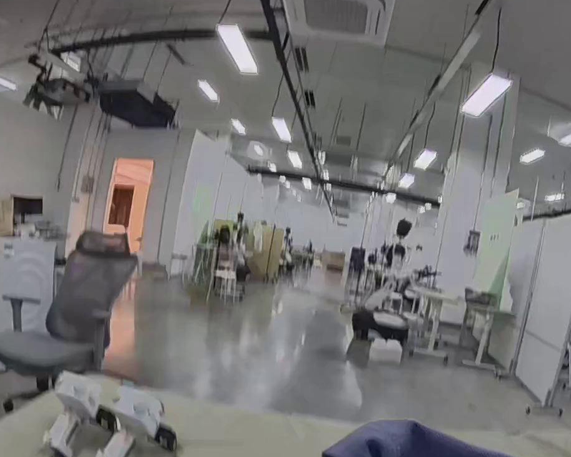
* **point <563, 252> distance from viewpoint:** 249.5 centimetres.
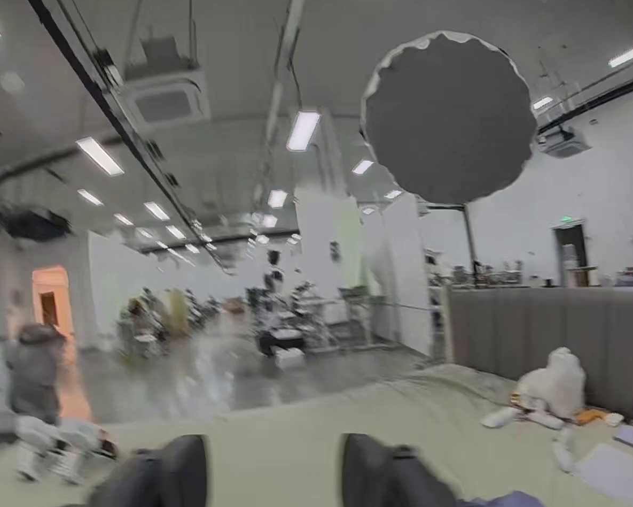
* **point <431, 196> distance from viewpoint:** 147.6 centimetres.
